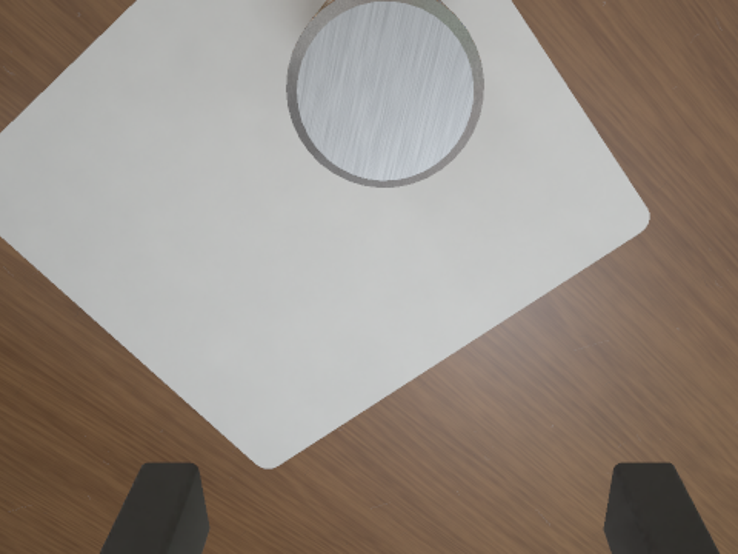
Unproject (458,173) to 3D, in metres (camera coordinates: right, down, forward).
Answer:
(0.048, -0.055, 0.362)

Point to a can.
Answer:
(385, 90)

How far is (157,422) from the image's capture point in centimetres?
43.8

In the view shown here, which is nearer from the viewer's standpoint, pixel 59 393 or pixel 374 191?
pixel 374 191

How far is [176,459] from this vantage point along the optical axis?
45.2cm

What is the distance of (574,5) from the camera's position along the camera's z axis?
0.326 metres

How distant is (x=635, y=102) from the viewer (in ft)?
1.134

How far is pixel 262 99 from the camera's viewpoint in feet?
1.136

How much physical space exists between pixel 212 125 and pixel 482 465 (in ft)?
0.898

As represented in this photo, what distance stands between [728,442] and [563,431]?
10.8 centimetres

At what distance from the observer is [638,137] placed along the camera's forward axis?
354 mm

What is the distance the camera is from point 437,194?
0.368 m

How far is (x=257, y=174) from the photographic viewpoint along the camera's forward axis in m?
0.364

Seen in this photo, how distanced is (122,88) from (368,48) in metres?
0.178

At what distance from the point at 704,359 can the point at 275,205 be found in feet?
0.894

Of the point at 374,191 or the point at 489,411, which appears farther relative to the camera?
the point at 489,411

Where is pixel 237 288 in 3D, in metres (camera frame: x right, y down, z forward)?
(-0.076, 0.007, 0.394)
